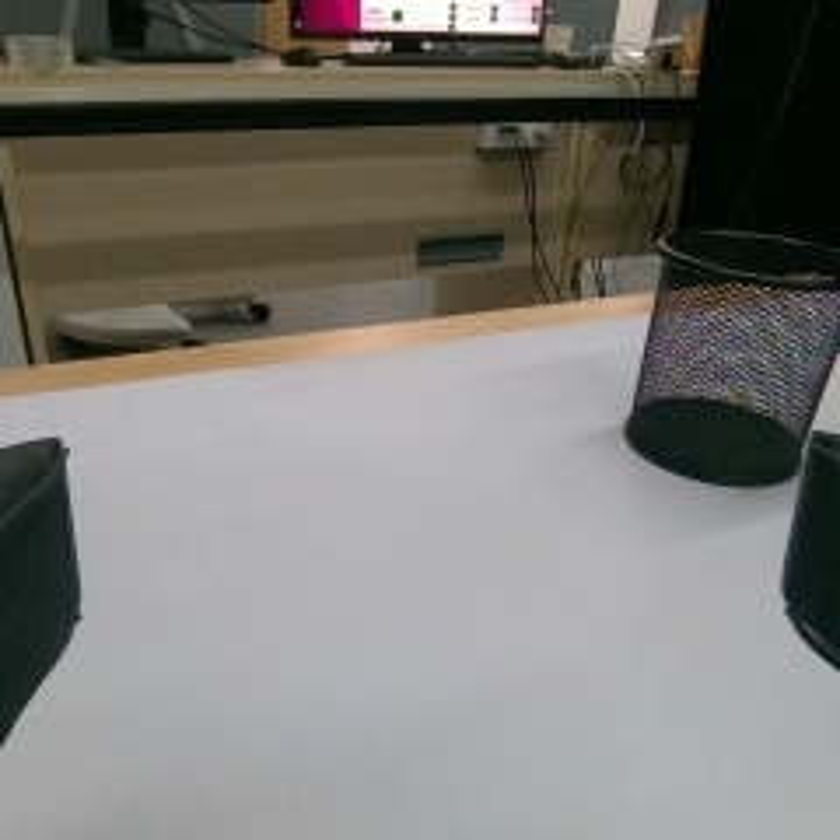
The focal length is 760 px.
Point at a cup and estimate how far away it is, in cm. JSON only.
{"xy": [740, 358], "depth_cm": 32.6}
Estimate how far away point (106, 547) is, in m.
0.298
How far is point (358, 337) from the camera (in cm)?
56.5
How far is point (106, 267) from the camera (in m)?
1.400
